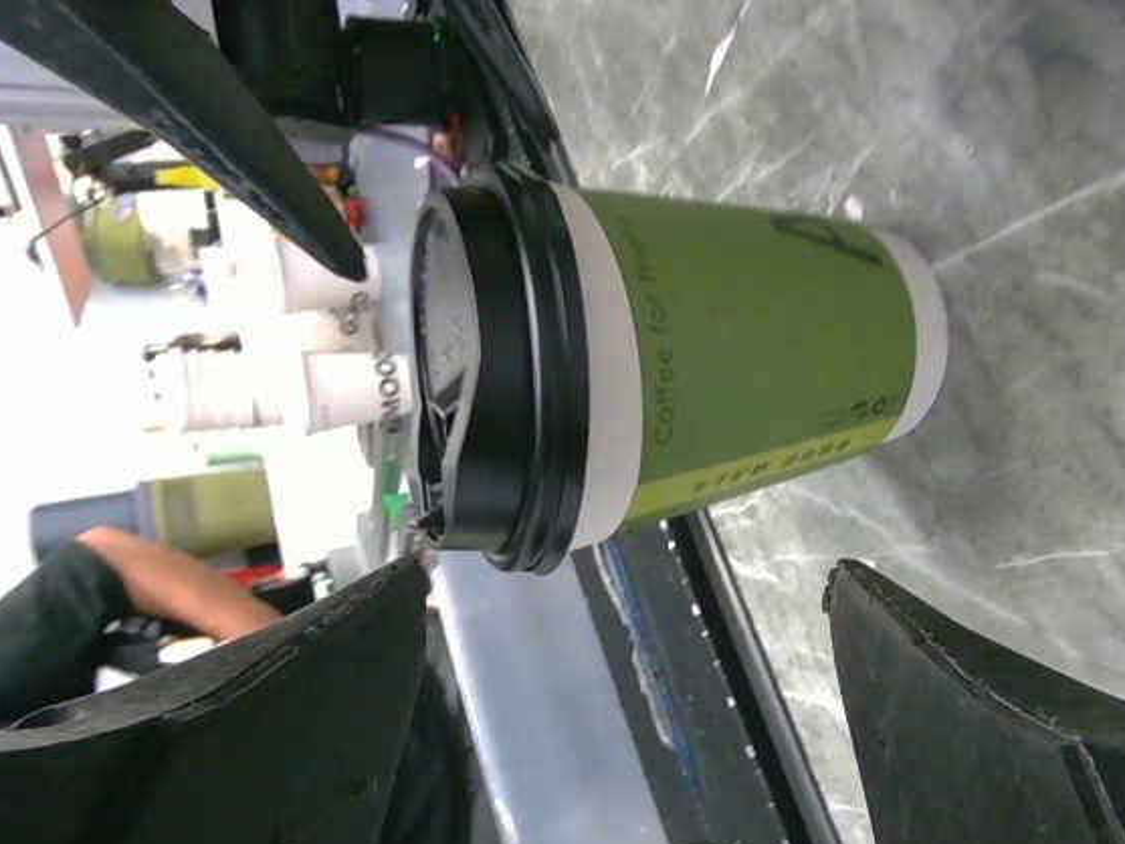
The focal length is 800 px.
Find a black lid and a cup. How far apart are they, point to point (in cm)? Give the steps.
Black lid: at (499, 313), depth ≈ 14.2 cm
Cup: at (637, 362), depth ≈ 14.9 cm
Difference in the image plane ≈ 2.6 cm
Depth difference = 14.9 - 14.2 = 0.7 cm
Distance = sqrt(difference in the image plane^2 + depth difference^2) = sqrt(2.6^2 + 0.7^2) = 2.7 cm
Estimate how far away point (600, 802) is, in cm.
49.2
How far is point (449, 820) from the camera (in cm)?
98.6
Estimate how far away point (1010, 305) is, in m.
0.184
